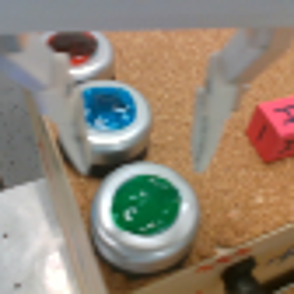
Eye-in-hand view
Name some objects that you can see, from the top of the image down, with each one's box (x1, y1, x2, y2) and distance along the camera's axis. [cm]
1. silver jar with blue lid: [42, 32, 116, 84]; 29.4 cm
2. silver jar with blue lid: [74, 80, 150, 164]; 25.9 cm
3. red block: [245, 98, 294, 161]; 27.3 cm
4. silver jar with blue lid: [91, 161, 200, 273]; 21.4 cm

